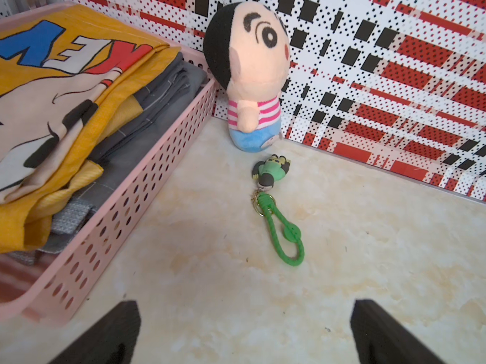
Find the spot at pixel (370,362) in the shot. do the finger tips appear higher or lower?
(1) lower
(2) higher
(2)

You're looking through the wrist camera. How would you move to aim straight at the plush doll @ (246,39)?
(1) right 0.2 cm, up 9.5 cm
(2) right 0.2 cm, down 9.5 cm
(1)

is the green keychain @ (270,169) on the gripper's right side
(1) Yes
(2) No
(1)

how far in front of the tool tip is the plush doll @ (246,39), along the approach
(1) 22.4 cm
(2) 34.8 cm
(1)

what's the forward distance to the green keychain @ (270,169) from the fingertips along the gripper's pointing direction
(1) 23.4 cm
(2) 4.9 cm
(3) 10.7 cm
(1)

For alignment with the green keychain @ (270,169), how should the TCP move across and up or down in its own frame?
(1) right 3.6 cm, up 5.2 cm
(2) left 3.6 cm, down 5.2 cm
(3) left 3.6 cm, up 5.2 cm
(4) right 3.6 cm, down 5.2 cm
(4)

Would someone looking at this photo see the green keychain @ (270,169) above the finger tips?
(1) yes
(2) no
(1)

